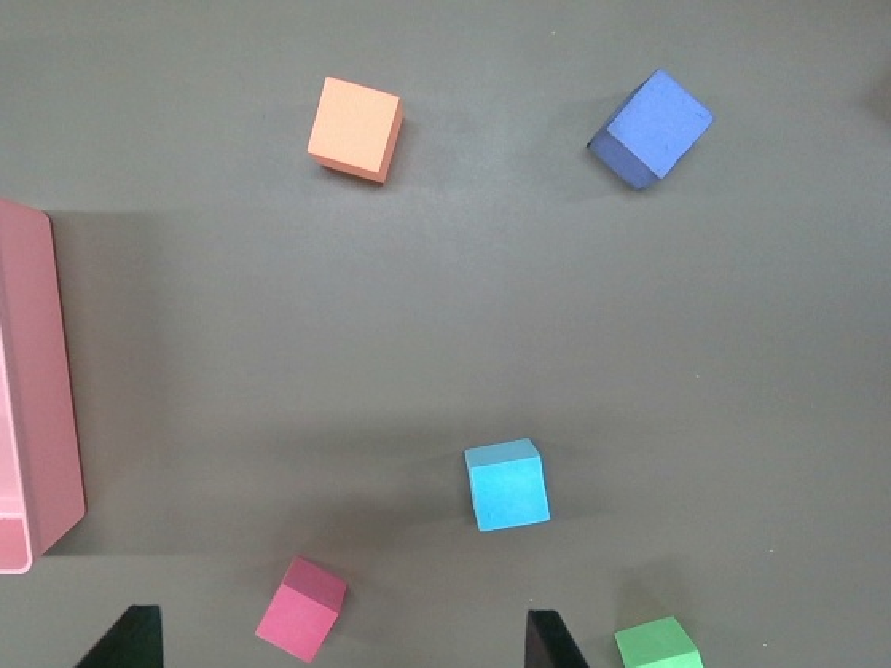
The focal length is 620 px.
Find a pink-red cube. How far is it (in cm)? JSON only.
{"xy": [302, 614], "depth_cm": 56.1}
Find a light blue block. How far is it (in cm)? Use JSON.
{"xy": [506, 471], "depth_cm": 52.7}
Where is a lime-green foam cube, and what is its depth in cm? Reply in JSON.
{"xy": [662, 660], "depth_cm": 55.3}
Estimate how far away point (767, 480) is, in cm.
57.4
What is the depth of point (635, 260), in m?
0.548
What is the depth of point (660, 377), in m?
0.564
